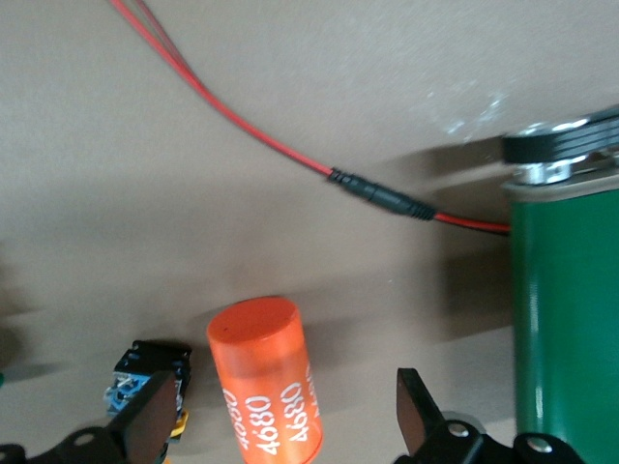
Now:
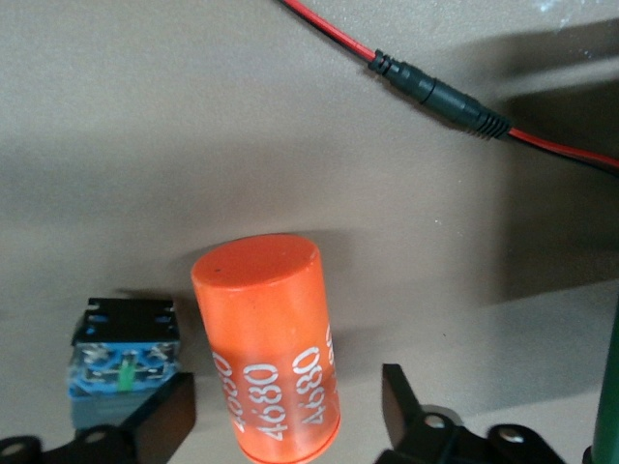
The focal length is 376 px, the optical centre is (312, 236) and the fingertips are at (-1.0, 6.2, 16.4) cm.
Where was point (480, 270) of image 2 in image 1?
[428, 315]
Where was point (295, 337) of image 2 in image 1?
[282, 375]
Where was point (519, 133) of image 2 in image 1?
[443, 216]
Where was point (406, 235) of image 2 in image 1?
[367, 292]
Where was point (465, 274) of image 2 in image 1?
[417, 319]
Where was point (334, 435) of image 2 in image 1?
[317, 450]
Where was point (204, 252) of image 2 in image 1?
[214, 314]
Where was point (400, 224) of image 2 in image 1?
[362, 284]
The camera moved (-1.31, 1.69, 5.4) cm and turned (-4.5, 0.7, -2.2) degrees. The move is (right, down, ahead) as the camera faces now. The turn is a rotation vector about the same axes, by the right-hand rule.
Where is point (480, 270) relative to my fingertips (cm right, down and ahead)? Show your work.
In image 1: (428, 315)
Lens distortion: small
With the camera's turn undone = (428, 315) rotated by (4.5, -0.7, 2.2) degrees = (419, 289)
Disparity in x = 419 - 480 = -61 px
Pixels from centre = 419 - 312 = 107 px
Depth = (focal length · move right - pixels from centre · move ahead) / disparity = (376 · (-1.31) - 107 · 5.4) / (-61) = (-492.56 - 577.8) / (-61) = -1070.36 / (-61) = 17.5 cm
Right of the camera = (x - centre x) · depth / focal length = (480 - 312) · 17.5 / 376 = 7.8 cm
Down from the camera = (y - centre y) · depth / focal length = (270 - 236) · 17.5 / 376 = 1.6 cm
From the fingertips = (right, down, depth) - fingertips = (7.8, 1.6, 17.5) - (-1.0, 6.2, 16.4) = (8.8, -4.6, 1.1) cm
Would the fingertips close on that exact spot? no
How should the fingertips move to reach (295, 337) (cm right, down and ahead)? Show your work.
In image 1: (282, 375)
Lens distortion: small, but the point shifts too little to triangulate reliably
Depth by eye ≈ 12.7 cm
Right of the camera = (x - centre x) · depth / focal length = (295 - 312) · 12.7 / 376 = -0.6 cm
Down from the camera = (y - centre y) · depth / focal length = (337 - 236) · 12.7 / 376 = 3.4 cm
From the fingertips = (right, down, depth) - fingertips = (-0.6, 3.4, 12.7) - (-1.0, 6.2, 16.4) = (0.4, -2.8, -3.7) cm
Would the fingertips close on that exact spot? no
